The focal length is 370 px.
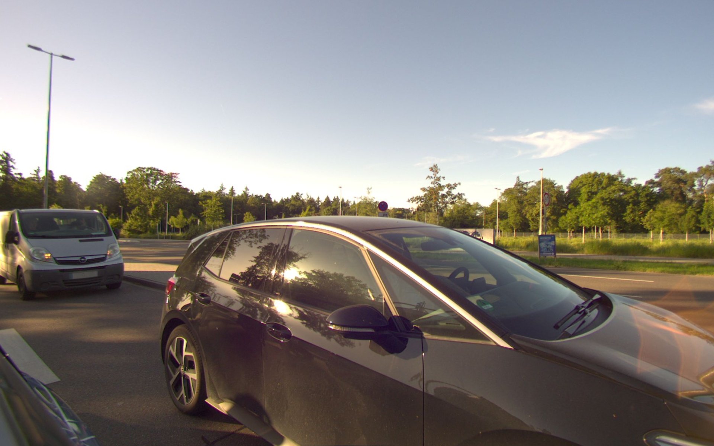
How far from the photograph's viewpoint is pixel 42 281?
7.61 m

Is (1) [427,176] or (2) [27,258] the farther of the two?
(1) [427,176]

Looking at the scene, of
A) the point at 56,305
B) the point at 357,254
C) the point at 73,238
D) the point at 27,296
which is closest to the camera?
the point at 357,254

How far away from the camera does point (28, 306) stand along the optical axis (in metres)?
7.21

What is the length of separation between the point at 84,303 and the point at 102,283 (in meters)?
1.08

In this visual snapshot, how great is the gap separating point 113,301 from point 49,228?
3612 mm

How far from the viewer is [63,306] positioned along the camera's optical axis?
7.10 metres

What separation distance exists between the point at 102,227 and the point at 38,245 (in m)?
1.52

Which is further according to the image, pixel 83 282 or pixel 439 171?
pixel 439 171

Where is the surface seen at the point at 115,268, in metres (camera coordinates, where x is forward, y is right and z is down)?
(8.65, -5.49, 1.06)

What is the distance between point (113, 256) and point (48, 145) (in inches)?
800

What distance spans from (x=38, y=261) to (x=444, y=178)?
26020 mm

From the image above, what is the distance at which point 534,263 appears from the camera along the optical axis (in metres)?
2.63

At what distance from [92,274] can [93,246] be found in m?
0.69

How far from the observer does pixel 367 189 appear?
55970 millimetres

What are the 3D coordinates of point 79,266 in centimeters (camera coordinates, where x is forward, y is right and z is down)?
(803, -589, 94)

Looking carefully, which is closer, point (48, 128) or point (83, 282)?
point (83, 282)

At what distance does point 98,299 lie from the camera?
7.85 m

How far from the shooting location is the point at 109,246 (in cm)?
881

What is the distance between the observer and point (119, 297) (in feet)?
26.3

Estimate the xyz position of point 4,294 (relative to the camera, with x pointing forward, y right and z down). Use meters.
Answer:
(8.54, -7.99, 1.63)

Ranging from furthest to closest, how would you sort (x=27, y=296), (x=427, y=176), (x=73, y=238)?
(x=427, y=176) > (x=73, y=238) > (x=27, y=296)

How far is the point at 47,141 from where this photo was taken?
23.1 m
